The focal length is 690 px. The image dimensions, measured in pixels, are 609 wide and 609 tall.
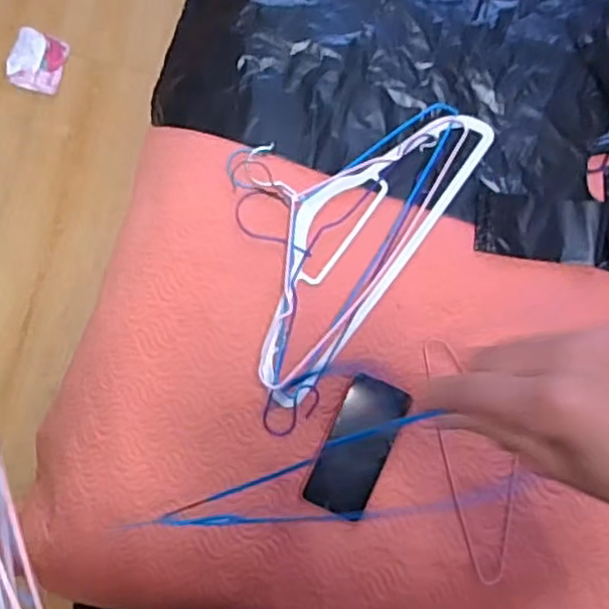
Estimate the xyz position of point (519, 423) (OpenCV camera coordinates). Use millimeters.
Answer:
(90, 50, 300)

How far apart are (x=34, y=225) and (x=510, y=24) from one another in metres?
0.890

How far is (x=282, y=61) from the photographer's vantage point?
0.844 meters

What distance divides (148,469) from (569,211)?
59.0 cm

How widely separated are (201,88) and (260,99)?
0.265 ft

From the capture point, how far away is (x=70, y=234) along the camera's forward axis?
50.25 inches

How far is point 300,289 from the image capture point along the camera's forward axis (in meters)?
0.809

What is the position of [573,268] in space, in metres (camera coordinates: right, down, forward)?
(0.314, -0.043, 0.843)

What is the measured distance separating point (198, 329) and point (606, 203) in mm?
518

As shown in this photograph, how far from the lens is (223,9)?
2.813 ft

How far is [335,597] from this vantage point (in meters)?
0.794

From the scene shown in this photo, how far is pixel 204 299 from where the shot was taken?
808 mm

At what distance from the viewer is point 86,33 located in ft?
4.462

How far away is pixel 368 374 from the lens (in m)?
0.813

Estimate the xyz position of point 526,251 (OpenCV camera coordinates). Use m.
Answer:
(0.261, -0.064, 0.843)

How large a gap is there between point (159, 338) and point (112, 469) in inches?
6.44

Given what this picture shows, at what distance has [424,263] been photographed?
831mm

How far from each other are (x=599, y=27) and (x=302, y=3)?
1.216 feet
